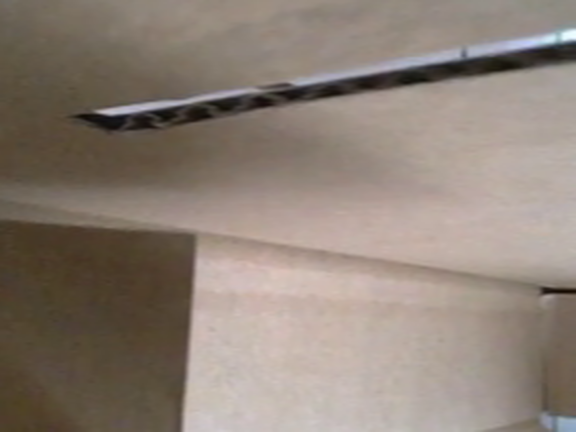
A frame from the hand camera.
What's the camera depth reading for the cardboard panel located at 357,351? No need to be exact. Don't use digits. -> twenty centimetres
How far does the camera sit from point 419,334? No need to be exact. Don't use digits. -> twenty-three centimetres
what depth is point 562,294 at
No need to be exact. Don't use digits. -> thirty-two centimetres
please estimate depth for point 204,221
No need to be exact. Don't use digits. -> fourteen centimetres
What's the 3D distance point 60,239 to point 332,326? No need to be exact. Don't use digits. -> ten centimetres
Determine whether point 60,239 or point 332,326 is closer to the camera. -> point 60,239
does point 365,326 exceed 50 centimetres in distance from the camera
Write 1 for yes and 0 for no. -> 0
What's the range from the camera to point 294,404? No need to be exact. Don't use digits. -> eighteen centimetres
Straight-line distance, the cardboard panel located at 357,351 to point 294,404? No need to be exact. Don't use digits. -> three centimetres
